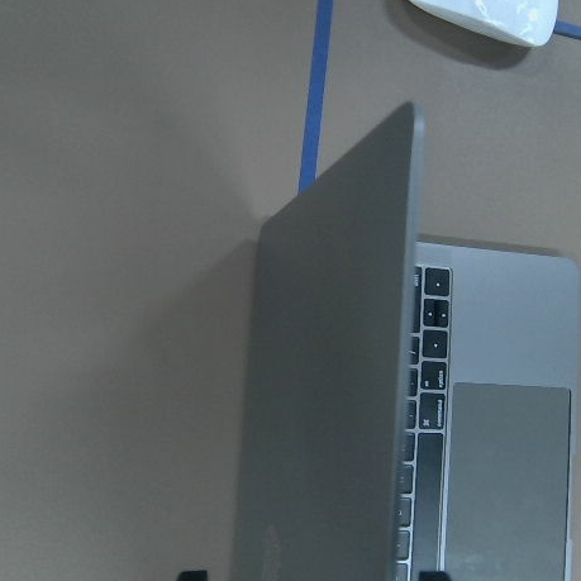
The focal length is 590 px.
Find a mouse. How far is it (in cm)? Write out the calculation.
Position in the image: (513, 8)
Edge pixels: (423, 10), (557, 10)
Span in the image = 557 − 423 = 134 px
Real span ≈ 8.9 cm
Distance from the camera = focal length × real span ÷ span in the image = 590 × 8.9 ÷ 134 = 39.2 cm
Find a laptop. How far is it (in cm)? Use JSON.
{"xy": [400, 398], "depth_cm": 16.5}
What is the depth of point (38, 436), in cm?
31.2
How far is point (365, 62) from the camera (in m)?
0.37
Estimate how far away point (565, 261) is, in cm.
38.4
